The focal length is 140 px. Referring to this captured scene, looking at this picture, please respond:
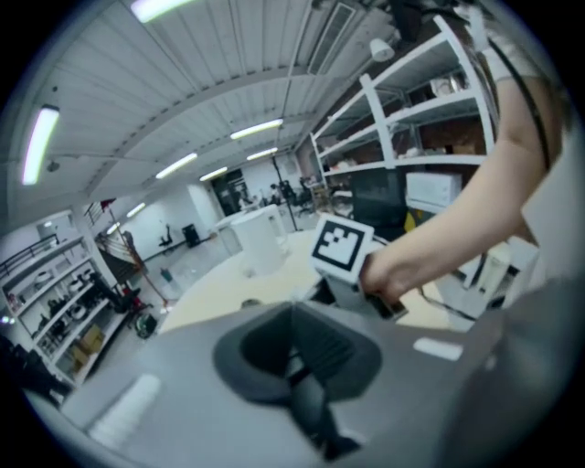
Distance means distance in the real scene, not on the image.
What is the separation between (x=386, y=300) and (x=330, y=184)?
3.364 m

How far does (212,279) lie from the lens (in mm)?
630

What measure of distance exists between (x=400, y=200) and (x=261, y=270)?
120.8 cm

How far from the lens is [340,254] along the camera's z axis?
0.484 feet

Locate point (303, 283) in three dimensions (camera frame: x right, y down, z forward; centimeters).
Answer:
(3.0, 16.2, 43.9)

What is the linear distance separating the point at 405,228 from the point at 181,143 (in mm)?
4148

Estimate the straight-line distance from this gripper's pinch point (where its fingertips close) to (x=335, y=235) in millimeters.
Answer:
80

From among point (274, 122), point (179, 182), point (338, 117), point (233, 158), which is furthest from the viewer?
point (233, 158)

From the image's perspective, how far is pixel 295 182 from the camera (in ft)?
15.310

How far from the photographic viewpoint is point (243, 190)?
467.9 centimetres

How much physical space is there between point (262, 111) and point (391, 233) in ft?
11.180

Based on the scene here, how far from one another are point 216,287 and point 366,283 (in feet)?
2.059

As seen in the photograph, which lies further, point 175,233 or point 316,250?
point 175,233

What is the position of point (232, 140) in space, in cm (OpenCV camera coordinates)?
(-163.8, -253.0, 307.4)

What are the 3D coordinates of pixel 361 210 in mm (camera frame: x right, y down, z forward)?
(630, -226, 1201)

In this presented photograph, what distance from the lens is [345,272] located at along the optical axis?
0.460ft

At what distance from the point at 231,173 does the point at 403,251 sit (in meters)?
5.506

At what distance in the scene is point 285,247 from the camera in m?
0.656

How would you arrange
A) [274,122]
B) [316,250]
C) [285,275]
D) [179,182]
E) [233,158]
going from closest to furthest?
[316,250] < [285,275] < [274,122] < [179,182] < [233,158]

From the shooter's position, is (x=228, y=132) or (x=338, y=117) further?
(x=228, y=132)

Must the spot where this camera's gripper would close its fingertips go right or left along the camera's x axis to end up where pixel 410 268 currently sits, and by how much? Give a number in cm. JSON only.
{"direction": "right", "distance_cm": 12.3}

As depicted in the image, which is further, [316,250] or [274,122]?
[274,122]

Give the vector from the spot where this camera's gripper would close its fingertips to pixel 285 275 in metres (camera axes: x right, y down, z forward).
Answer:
(-0.040, 0.101, 0.397)

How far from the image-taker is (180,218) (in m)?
3.826

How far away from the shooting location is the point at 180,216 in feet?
12.502

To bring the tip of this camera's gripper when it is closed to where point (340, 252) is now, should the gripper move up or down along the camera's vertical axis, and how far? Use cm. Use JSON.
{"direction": "up", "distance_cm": 3.3}

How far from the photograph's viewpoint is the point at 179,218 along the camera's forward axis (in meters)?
3.809
